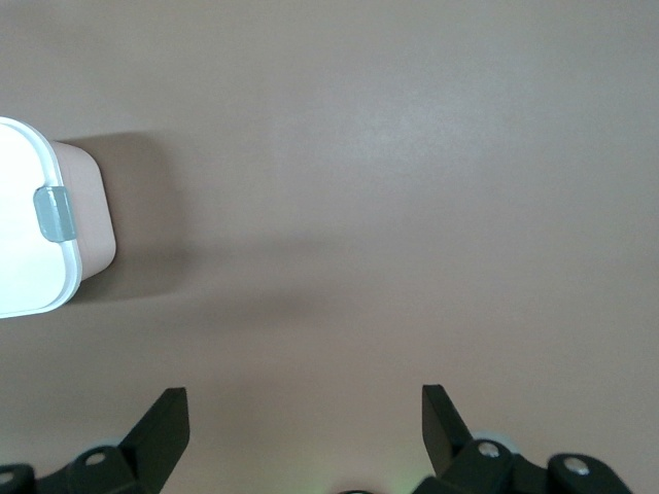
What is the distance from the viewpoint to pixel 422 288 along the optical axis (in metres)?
0.628

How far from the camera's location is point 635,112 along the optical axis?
0.570 meters

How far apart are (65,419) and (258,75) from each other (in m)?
0.669

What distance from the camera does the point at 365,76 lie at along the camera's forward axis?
57.5cm

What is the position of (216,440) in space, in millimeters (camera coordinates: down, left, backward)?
(335, 201, -690)

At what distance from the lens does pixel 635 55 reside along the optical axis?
1.825 ft

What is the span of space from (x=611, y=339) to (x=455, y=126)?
0.423 meters

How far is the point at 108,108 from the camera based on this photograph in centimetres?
59.5

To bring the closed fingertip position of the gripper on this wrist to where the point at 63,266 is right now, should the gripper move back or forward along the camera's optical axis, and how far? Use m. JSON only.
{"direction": "forward", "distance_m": 0.316}

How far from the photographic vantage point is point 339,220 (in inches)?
24.15

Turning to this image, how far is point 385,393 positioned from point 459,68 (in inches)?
20.40

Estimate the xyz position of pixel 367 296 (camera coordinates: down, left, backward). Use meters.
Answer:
(0.077, -0.055, -0.634)

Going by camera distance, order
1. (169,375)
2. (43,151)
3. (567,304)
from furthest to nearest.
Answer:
(169,375), (567,304), (43,151)

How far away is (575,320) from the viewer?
62.9 centimetres

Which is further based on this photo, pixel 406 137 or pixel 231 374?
pixel 231 374

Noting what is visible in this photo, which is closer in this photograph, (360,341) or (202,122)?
(202,122)

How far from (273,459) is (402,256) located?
0.421m

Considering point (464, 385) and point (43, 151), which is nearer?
point (43, 151)

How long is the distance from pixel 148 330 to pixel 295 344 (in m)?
0.244

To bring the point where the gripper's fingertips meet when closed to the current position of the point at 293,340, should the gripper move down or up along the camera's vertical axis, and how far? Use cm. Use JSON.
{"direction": "down", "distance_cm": 9.0}

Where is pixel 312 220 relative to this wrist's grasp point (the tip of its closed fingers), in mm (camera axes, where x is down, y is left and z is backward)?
(-103, 19, -451)

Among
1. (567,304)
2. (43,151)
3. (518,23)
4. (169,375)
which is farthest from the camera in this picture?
(169,375)

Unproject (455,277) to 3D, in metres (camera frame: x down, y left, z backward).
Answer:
(0.045, -0.193, -0.623)

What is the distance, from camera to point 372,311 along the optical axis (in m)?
0.638

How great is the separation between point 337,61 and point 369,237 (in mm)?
261

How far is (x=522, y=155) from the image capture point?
58.7 cm

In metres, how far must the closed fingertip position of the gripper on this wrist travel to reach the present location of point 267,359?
0.519
